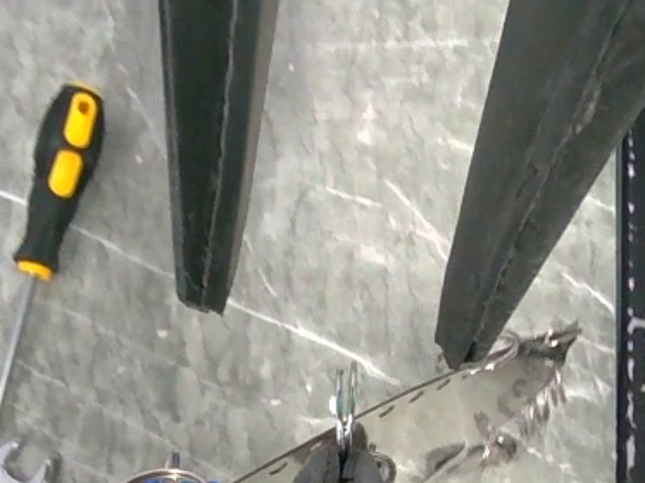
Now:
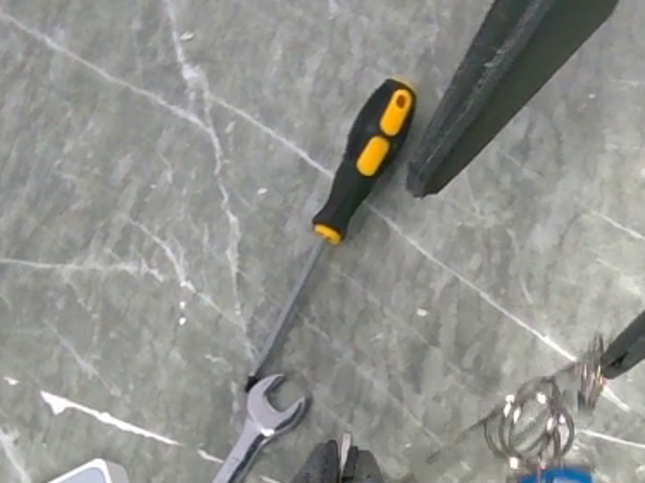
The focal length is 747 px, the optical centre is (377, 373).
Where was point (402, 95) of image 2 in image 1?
[84, 101]
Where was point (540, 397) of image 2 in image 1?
[307, 390]
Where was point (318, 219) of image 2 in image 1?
[19, 256]
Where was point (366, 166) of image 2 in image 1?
[61, 186]
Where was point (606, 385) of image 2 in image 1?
[369, 363]
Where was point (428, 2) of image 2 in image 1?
out of view
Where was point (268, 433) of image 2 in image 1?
out of view
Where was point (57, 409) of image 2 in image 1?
out of view
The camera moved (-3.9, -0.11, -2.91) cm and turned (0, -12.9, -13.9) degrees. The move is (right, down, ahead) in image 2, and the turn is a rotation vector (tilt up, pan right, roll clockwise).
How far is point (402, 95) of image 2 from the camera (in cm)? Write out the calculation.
Match in image 1: (84, 101)
Lens distortion: small
With the camera's turn undone = (84, 101) rotated by (0, 12.9, 13.9) degrees = (332, 75)
Disparity in x = 332 − 402 = -70 px
Pixels from centre = 332 − 377 = -45 px
Depth = (focal length × move right − pixels from centre × move ahead) ÷ disparity = (747 × (-3.9) − (-45) × (-2.91)) ÷ (-70) = (-2913.3 − 130.95) ÷ (-70) = -3044.25 ÷ (-70) = 43.5 cm
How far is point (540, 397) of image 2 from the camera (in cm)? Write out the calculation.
Match in image 1: (307, 390)
Lens distortion: small
With the camera's turn undone = (307, 390) rotated by (0, 12.9, 13.9) degrees = (472, 393)
Disparity in x = 472 − 540 = -68 px
Pixels from centre = 472 − 377 = 95 px
Depth = (focal length × move right − pixels from centre × move ahead) ÷ disparity = (747 × (-3.9) − 95 × (-2.91)) ÷ (-68) = (-2913.3 − (-276.45)) ÷ (-68) = -2636.85 ÷ (-68) = 38.8 cm
